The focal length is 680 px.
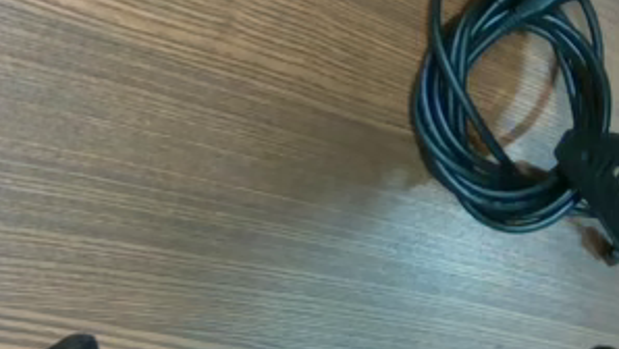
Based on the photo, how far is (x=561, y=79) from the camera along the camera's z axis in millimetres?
378

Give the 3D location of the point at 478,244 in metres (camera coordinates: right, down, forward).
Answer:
(0.096, 0.039, 0.379)

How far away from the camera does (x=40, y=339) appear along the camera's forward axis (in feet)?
0.964

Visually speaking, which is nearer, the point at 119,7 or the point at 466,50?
the point at 119,7

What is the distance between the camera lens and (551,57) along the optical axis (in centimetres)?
37.1

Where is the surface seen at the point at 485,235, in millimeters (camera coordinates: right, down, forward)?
(100, 34, 379)

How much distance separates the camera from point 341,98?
325mm

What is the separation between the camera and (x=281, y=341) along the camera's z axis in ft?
1.120

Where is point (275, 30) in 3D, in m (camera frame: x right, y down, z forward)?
(-0.015, -0.066, 0.304)

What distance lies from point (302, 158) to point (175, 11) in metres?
0.090

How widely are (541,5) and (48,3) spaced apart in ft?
0.726

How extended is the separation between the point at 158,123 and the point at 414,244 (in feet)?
0.494

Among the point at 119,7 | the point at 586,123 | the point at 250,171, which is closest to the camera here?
the point at 119,7

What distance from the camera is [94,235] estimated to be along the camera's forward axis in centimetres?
29.3

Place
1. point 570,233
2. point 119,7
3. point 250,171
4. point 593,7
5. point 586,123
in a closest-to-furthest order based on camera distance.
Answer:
point 119,7
point 250,171
point 586,123
point 593,7
point 570,233

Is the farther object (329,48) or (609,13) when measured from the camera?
(609,13)

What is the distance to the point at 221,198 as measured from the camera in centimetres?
31.2

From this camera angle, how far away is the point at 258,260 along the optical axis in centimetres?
32.6

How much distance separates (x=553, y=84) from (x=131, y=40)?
234mm

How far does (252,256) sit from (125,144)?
80 millimetres

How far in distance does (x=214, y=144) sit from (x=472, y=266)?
16.8 centimetres

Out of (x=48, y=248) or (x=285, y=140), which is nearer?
(x=48, y=248)

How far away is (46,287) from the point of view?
29.0cm
